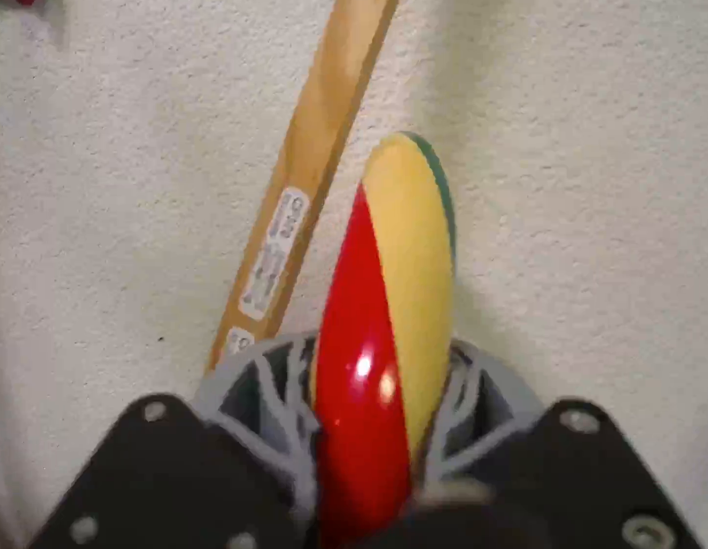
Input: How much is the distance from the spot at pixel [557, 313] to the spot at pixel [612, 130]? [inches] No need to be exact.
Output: Approx. 4in.
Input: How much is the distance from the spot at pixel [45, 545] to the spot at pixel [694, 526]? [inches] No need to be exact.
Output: Approx. 14in.
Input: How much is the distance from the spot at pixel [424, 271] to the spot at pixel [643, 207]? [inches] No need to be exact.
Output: Approx. 7in.
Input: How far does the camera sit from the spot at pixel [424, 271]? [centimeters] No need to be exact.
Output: Approx. 10cm.
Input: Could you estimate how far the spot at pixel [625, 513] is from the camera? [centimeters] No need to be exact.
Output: Approx. 6cm.
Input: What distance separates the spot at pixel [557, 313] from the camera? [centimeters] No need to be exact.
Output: Approx. 24cm.
